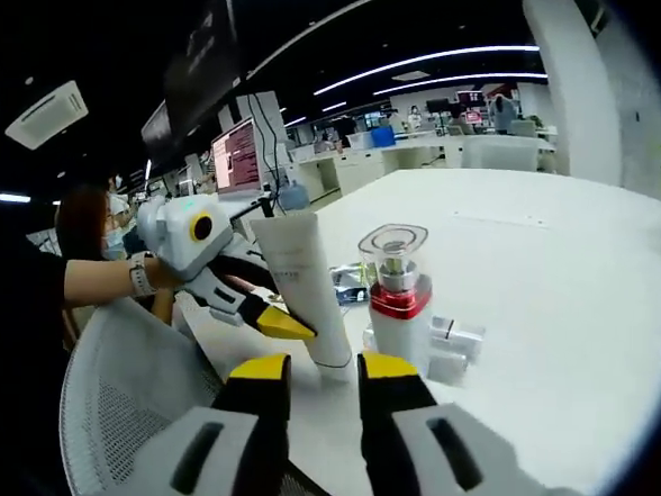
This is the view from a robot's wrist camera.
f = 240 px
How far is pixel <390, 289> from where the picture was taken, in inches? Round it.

Somewhere near 6 inches.

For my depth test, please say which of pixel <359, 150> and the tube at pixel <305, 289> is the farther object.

Pixel <359, 150> is the more distant one.

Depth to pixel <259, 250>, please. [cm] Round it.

Pixel <259, 250> sits about 24 centimeters away.

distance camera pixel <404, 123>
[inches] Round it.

I'd estimate 182 inches.

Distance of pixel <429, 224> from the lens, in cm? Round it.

It's 51 centimeters away.

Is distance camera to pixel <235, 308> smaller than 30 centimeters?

yes

